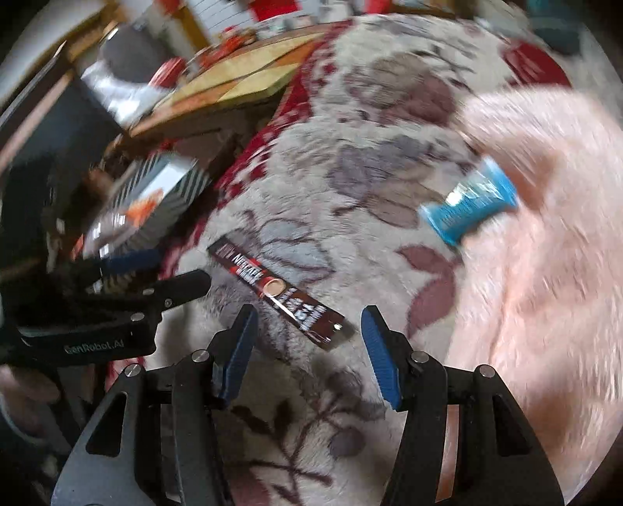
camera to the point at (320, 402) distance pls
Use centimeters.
approximately 14.4 centimeters
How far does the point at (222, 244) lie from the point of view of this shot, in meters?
approximately 0.236 meters
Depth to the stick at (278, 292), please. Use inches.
approximately 6.9 inches
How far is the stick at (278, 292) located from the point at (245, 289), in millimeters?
approximately 32 millimeters
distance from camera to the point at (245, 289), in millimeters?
approximately 188 millimeters
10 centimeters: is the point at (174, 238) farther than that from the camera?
yes
